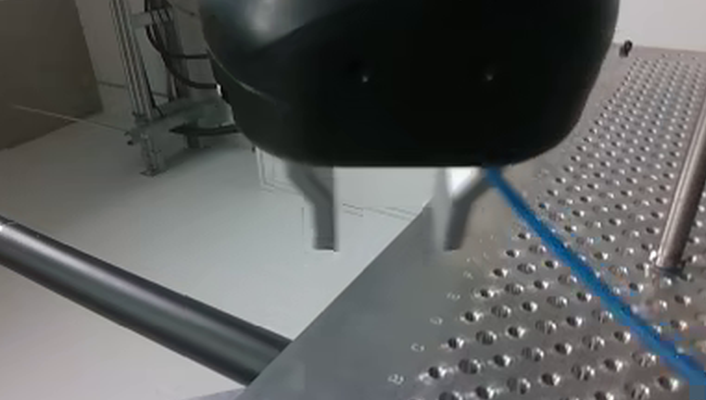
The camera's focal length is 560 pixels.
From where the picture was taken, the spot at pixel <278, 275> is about 142 cm away.
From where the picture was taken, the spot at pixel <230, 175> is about 193 cm away.
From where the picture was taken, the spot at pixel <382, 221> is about 163 cm away.
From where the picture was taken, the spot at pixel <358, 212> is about 166 cm away.
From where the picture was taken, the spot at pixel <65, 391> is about 112 cm away.
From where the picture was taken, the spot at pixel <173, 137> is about 206 cm away.
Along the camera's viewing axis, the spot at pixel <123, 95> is 244 cm out.
